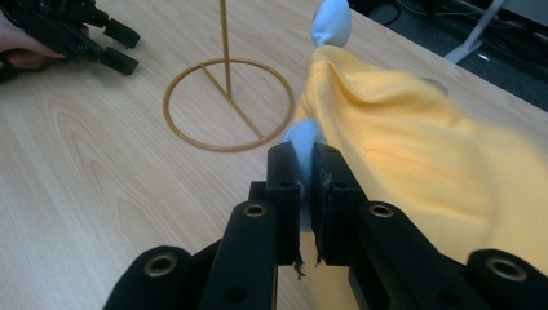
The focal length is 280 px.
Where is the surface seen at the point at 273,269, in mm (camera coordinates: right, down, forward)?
(0, 22, 55)

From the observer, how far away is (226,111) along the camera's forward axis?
1.123 feet

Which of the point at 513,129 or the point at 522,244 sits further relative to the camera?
the point at 513,129

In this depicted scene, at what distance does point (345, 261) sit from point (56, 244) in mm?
268

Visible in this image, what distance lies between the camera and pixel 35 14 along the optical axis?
0.940 feet

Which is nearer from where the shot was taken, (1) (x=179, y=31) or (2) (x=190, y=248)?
(2) (x=190, y=248)

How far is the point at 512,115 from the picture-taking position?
1.206 ft

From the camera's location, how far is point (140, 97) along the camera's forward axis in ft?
1.142

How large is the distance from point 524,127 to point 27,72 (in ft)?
2.106

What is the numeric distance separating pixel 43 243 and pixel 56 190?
0.173 ft

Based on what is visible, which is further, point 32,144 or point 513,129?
point 513,129

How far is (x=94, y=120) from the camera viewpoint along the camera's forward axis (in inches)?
12.70

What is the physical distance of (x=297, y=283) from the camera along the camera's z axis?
0.236 metres

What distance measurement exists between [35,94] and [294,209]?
40.5 cm

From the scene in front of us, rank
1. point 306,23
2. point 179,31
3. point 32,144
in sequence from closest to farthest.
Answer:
point 32,144
point 179,31
point 306,23

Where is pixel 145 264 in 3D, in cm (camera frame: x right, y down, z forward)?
(-2.7, 2.3, 5.8)

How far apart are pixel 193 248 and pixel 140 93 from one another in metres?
0.214

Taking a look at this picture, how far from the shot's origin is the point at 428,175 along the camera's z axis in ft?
0.884

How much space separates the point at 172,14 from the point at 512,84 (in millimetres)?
1583

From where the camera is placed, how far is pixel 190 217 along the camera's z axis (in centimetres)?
26.3

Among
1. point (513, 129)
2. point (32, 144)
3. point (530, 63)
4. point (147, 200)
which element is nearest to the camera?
point (147, 200)

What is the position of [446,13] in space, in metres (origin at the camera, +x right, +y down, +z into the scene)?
(1.024, -0.836, 1.649)

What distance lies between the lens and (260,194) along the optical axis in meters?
0.087
